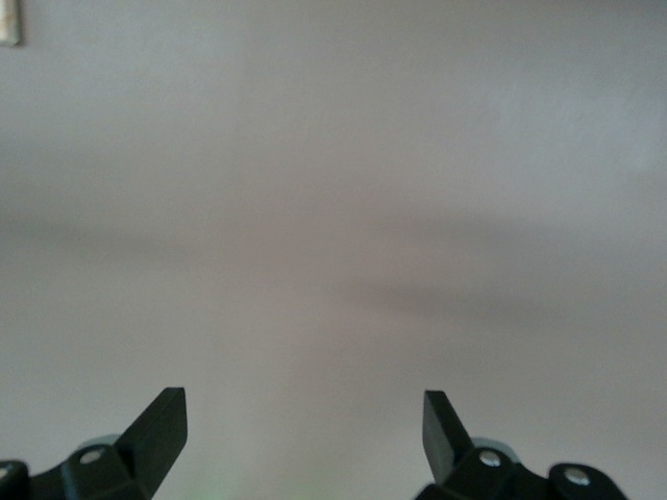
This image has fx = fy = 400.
1. What's the range from the camera to the point at (103,456)? Answer in centimetres.
11.0 cm
2. I want to know how far the point at (597,132) is from the camera. Answer in centimetres.
46.6 cm
3. Is the point at (296,232) less than 120 cm out from the lens? (Y/N)
Y
4. the depth at the point at (351,371)? Answer in centimetres.
55.3 cm
5. Can you tell how far the point at (561,271) is from the camera? Answer in centimetres.
51.9 cm
6. Camera distance of the point at (18,185)? Answer in centimetres.
46.1 cm
7. Guess how far the point at (45,215) is from the lens. Answer in centimetres.
47.2 cm
8. In three-dimensional space, how far apart are the point at (561,271) and the point at (45,215)? Answer in centimetres.
64.1 cm
